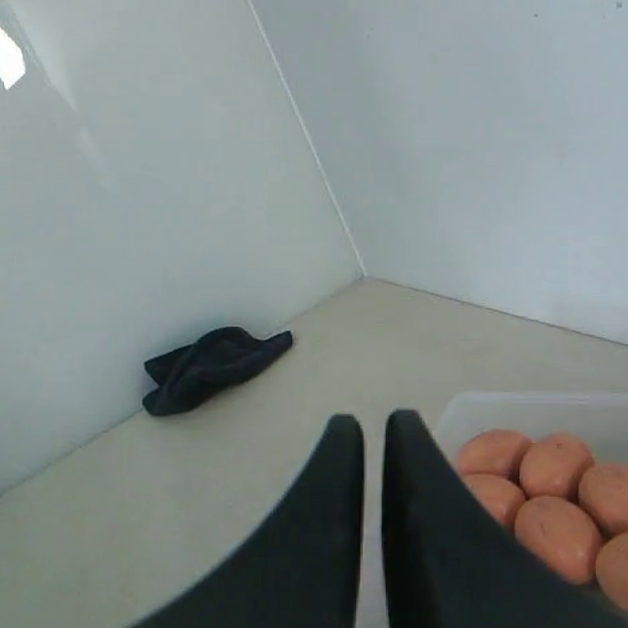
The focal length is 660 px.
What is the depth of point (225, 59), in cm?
89.4
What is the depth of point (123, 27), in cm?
82.5
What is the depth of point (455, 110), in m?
0.632
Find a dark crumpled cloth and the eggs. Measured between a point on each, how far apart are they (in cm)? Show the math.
Dark crumpled cloth: at (208, 366), depth ≈ 85.8 cm
Eggs: at (616, 518), depth ≈ 36.3 cm
Offset across the image ≈ 34.7 cm
Depth offset = 85.8 − 36.3 = 49.5 cm
Distance = √(offset across the image² + depth offset²) = √(34.7² + 49.5²) = 60.5 cm
